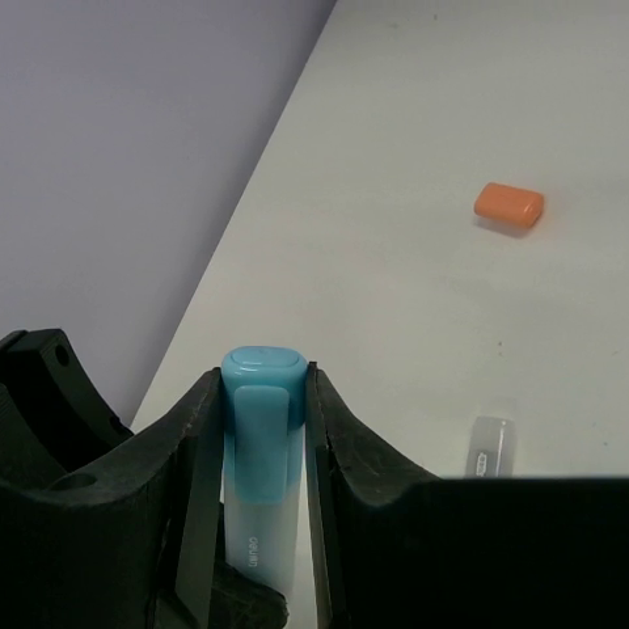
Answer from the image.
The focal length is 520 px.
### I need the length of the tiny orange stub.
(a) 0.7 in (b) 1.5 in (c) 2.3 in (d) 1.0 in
(b) 1.5 in

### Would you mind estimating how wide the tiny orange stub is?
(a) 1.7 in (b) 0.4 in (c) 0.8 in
(c) 0.8 in

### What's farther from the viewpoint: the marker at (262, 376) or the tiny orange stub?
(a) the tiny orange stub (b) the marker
(a) the tiny orange stub

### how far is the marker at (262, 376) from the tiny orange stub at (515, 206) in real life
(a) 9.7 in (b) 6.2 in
(a) 9.7 in

